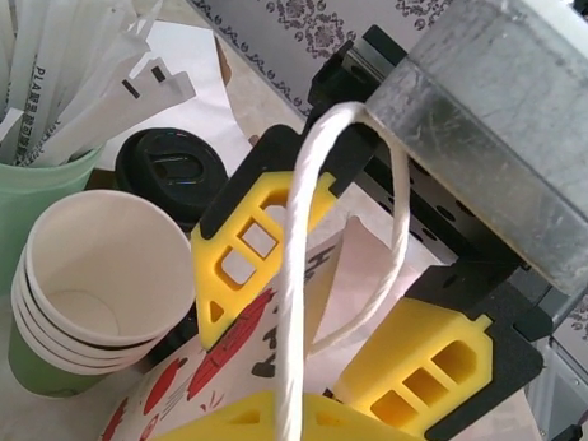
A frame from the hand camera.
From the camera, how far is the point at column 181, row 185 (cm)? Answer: ~35.6 cm
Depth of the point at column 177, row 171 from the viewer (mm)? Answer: ~364 mm
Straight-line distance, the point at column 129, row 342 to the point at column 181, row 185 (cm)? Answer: ~13.8 cm
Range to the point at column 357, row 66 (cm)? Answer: ~14.1 cm
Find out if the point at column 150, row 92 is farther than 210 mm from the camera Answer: yes
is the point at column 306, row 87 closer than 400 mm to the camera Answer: no
